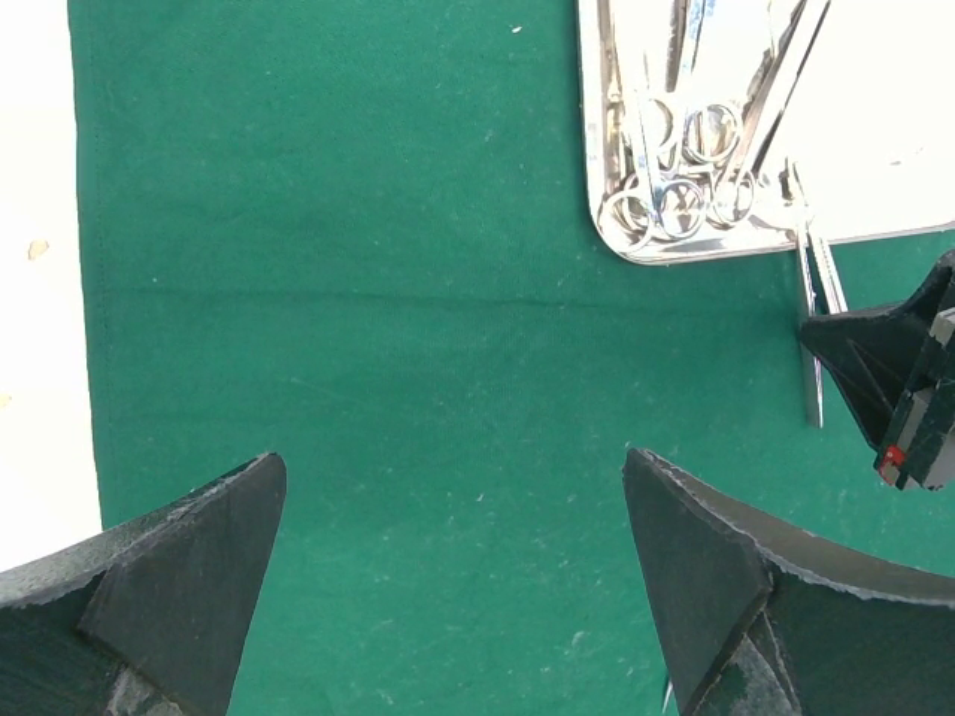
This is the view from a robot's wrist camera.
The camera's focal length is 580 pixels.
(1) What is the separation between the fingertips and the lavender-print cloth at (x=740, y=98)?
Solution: This image doesn't seem to have a lavender-print cloth in it.
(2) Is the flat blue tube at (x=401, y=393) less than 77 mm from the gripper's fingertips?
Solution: I can't answer that: there isn't a flat blue tube in the photo.
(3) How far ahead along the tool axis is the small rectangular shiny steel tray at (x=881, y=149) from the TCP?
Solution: 202 mm
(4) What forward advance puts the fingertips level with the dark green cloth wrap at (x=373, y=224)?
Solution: 129 mm
